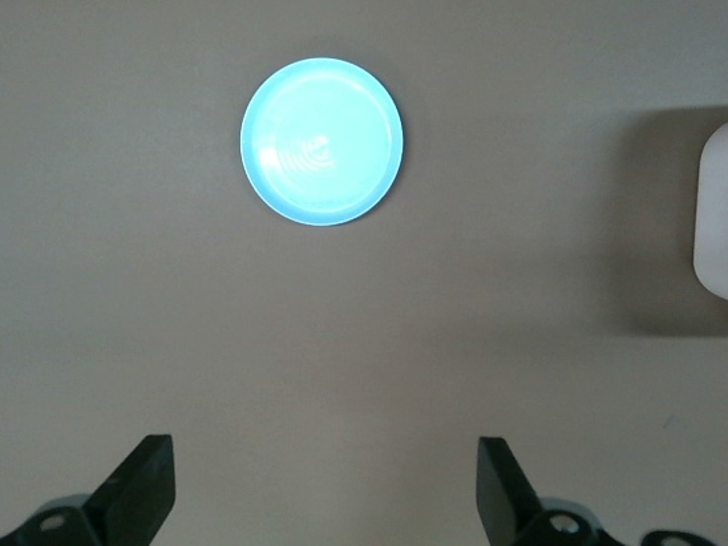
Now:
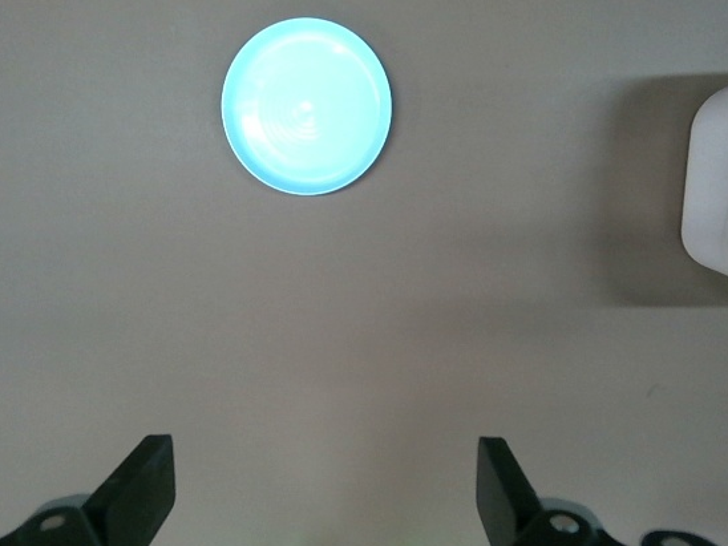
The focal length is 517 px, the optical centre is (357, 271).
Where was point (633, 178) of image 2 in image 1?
[643, 208]
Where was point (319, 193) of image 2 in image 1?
[333, 223]
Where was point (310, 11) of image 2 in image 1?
[326, 51]
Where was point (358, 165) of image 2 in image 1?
[370, 196]
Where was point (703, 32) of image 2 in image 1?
[709, 66]
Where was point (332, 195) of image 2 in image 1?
[346, 226]
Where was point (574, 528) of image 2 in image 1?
on the gripper
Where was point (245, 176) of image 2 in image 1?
[262, 207]
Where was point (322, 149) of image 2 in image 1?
[336, 181]
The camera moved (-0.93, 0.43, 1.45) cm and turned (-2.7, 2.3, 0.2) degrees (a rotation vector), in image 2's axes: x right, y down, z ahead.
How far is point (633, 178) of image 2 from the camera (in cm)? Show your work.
Same point in image 1: (643, 208)
Lens distortion: small
Without the rotation = (643, 208) rotated by (2.7, -2.3, -0.2) degrees = (618, 184)
Parallax in x = 618 - 633 = -15 px
Pixels from centre = 618 - 357 = 261 px
Depth = (focal length * move right - pixels from centre * move ahead) / parallax = (517 * (-0.93) - 261 * 1.45) / (-15) = (-480.81 - 378.45) / (-15) = -859.26 / (-15) = 57.3 cm
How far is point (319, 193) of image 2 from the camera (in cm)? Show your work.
Same point in image 1: (333, 223)
Lens distortion: small
Without the rotation = (333, 223) rotated by (2.7, -2.3, -0.2) degrees = (312, 198)
Parallax in x = 312 - 319 = -7 px, too small to triangulate
Depth by eye ≈ 57.5 cm
